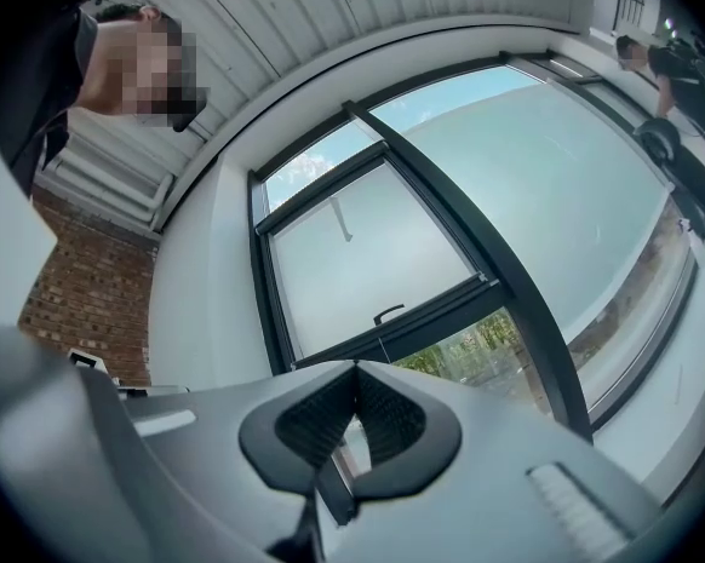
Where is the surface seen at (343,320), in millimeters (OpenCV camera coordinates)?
(-36, 155, 720)

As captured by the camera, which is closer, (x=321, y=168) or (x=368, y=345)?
(x=368, y=345)

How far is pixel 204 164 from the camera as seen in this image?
103.1cm

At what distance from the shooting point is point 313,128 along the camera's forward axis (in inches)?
43.11

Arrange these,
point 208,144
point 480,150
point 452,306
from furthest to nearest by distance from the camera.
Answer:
1. point 208,144
2. point 480,150
3. point 452,306

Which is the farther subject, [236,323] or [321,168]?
[321,168]

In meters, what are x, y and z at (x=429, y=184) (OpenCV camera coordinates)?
(0.291, -0.364, 0.602)

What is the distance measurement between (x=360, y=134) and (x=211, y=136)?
3.976 ft

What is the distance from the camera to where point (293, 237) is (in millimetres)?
937

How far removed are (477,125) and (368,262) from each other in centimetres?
96.0

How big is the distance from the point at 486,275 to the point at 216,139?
179.2 cm

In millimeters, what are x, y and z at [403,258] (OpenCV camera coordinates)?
(199, -88, 682)

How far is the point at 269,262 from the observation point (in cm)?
87.2

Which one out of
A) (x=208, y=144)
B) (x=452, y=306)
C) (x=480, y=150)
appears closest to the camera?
(x=452, y=306)

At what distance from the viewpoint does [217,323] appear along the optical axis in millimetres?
550

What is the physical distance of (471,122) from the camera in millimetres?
667

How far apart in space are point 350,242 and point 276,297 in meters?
0.417

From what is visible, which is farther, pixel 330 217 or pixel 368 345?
pixel 330 217

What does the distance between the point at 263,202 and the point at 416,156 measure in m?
1.027

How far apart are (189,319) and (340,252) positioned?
0.726 metres

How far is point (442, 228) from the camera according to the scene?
0.615 meters

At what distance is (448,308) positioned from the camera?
20.46 inches

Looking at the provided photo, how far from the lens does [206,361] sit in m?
0.496
